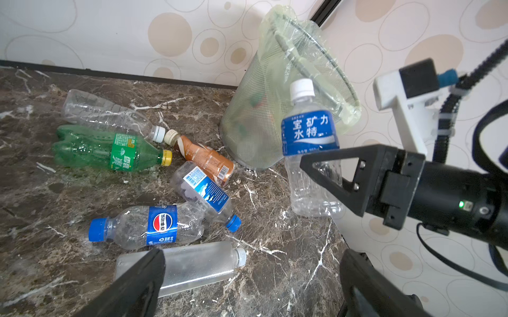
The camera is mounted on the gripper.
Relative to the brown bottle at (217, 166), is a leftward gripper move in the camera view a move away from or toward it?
toward
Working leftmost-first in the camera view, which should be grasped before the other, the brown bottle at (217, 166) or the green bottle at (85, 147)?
the green bottle
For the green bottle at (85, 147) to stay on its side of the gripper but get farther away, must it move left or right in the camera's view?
left
